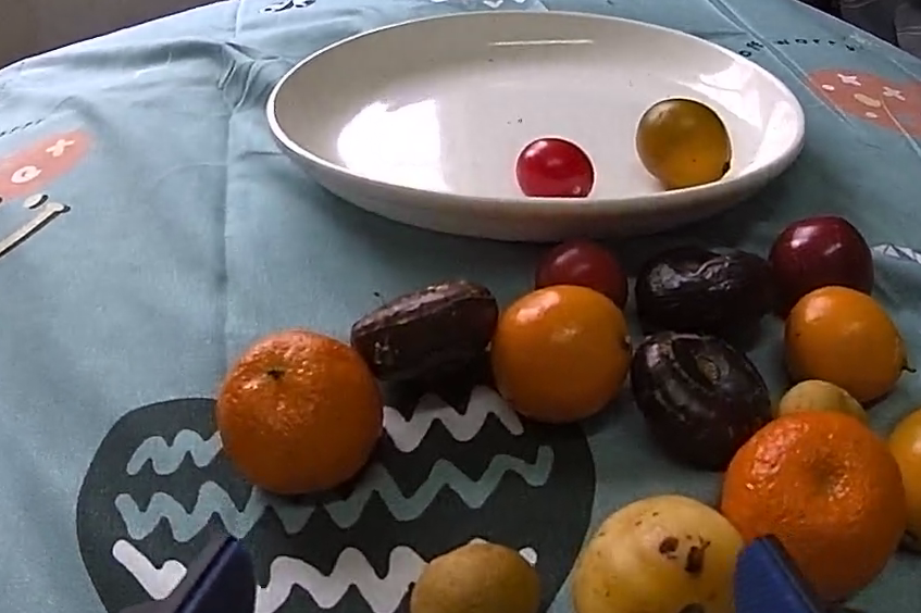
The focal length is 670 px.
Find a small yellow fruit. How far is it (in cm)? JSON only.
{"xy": [473, 600], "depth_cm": 13.0}
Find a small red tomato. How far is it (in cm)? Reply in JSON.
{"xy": [555, 169], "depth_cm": 24.4}
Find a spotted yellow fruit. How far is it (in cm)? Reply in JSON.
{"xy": [656, 587], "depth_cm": 12.0}
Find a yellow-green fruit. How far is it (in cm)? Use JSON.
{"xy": [683, 144], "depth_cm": 24.6}
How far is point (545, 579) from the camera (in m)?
0.154
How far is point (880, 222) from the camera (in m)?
0.256
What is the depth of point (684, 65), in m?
0.359
